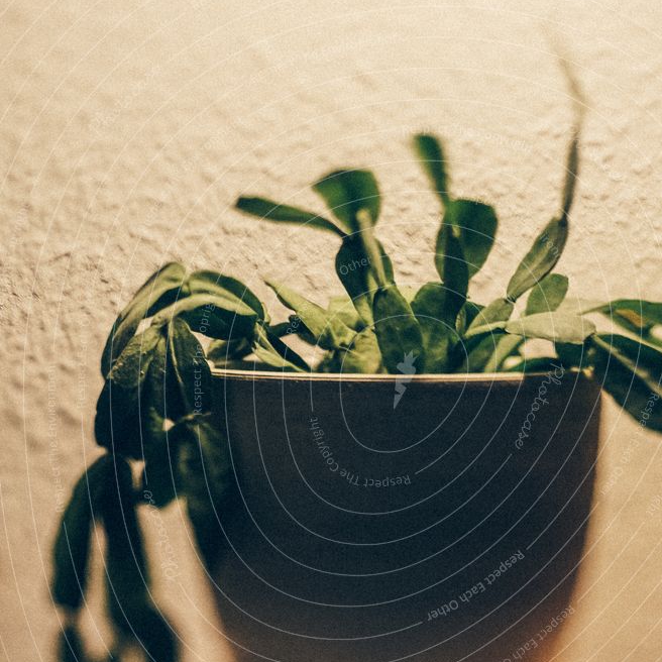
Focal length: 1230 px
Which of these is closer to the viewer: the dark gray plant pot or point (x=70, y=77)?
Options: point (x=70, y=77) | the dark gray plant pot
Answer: the dark gray plant pot
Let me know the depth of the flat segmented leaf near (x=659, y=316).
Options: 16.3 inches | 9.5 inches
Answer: 16.3 inches
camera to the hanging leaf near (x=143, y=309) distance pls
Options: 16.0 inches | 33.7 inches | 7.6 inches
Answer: 16.0 inches
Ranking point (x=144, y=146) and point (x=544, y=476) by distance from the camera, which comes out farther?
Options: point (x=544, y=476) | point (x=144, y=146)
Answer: point (x=144, y=146)
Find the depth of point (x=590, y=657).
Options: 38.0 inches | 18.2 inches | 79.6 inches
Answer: 18.2 inches
